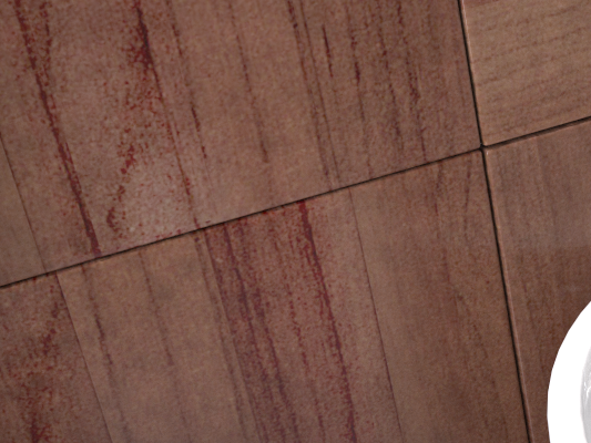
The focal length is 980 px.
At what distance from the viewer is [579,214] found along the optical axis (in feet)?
1.83

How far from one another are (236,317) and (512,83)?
0.19 metres

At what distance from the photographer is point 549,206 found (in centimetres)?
55

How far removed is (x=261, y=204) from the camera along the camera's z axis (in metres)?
0.51

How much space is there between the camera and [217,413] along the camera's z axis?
0.55m

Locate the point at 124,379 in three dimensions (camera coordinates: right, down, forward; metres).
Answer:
(-0.09, 0.08, 0.53)

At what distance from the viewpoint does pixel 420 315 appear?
56cm

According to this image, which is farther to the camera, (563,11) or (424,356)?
(424,356)

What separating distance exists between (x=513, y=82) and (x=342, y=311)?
156 millimetres

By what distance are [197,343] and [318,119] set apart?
5.4 inches

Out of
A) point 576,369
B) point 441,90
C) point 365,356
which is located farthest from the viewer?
point 365,356

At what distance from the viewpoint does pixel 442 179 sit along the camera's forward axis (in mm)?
531

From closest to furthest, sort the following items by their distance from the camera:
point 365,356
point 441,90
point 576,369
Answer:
point 576,369
point 441,90
point 365,356

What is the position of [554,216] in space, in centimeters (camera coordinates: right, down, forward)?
(15, 0, 55)

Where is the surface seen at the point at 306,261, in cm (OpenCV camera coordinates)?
(1, 2, 53)

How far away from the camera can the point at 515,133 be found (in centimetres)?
53

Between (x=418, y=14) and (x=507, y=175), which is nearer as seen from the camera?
(x=418, y=14)

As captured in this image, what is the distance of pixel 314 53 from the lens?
0.49 meters

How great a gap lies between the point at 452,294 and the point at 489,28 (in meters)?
0.15

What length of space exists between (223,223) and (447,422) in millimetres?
187

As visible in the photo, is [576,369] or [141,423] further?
[141,423]

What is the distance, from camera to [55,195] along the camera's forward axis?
0.49 m

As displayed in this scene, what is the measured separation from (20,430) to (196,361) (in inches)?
3.8
